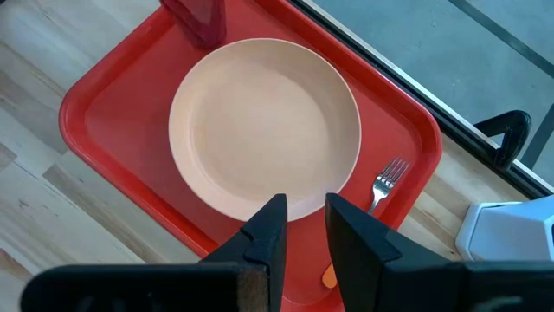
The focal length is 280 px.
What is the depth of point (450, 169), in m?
0.425
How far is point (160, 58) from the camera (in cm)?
40.8
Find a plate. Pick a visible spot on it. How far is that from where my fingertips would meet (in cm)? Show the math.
Where the fingertips would meet: at (309, 205), depth ≈ 10.9 cm
Plate: at (266, 131), depth ≈ 39.8 cm
Ahead = object depth - fingertip depth = 39.8 - 10.9 = 28.9 cm
Right of the fingertips ≈ -3.3 cm
Down from the fingertips ≈ -5.6 cm
Total distance = √(ahead² + right² + down²) = √(28.9² + (-3.3)² + (-5.6)²) = 29.6 cm
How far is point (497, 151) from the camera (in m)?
0.418
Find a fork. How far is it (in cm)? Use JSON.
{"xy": [393, 172], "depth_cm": 41.3}
